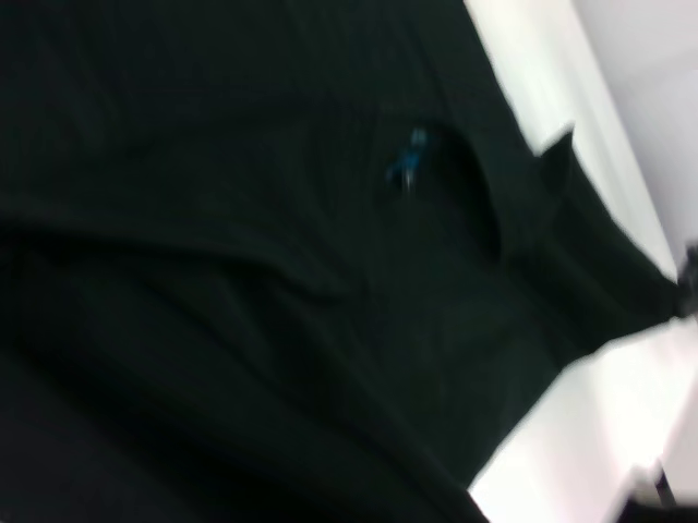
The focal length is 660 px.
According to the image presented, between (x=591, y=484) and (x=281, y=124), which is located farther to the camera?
(x=591, y=484)

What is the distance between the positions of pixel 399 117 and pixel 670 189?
636 millimetres

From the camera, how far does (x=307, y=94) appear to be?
12.64 inches

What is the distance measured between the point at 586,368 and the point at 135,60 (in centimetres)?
38.2

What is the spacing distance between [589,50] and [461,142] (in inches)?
21.20

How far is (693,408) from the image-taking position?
680 mm

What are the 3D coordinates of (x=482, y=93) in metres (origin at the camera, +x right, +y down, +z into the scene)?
(0.106, -0.129, 0.500)

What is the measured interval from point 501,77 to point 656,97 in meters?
0.41

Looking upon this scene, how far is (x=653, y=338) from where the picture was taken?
655mm

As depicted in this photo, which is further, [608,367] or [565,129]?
[565,129]

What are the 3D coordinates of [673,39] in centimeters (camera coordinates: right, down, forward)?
(41.5, -28.3, 83.8)

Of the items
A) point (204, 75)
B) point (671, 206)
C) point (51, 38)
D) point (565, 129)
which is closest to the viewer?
point (51, 38)

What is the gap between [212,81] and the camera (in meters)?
0.27

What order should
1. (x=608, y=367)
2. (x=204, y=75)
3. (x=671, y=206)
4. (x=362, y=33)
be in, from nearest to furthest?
(x=204, y=75)
(x=362, y=33)
(x=608, y=367)
(x=671, y=206)

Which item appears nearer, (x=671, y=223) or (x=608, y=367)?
(x=608, y=367)

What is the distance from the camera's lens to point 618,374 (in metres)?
0.54

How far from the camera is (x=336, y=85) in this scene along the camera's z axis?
34.4cm

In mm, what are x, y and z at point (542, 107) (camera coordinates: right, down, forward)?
(188, -148, 627)

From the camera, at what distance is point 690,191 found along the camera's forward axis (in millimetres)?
868

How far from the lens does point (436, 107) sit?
1.410 ft

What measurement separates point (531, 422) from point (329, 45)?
0.794 feet

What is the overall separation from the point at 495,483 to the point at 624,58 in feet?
2.35

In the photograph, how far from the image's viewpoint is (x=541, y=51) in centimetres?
68.3
